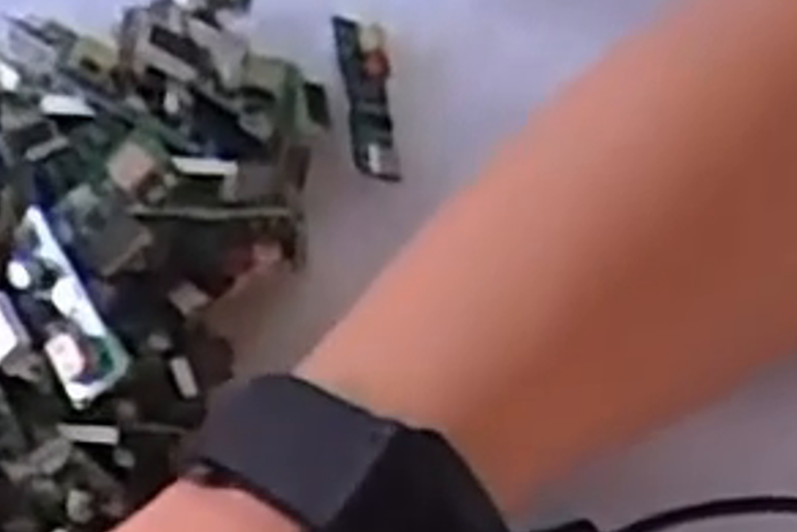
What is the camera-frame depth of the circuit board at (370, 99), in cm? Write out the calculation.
Opposite edges: (357, 19), (378, 182)
Physical span across the view ~ 3.7 cm
Span in pixels = sqrt((378 - 357)**2 + (182 - 19)**2) = 164 px
Focal length ~ 1680 px
Depth = focal length * physical span / span in pixels = 1680 * 3.7 / 164 = 37.9 cm
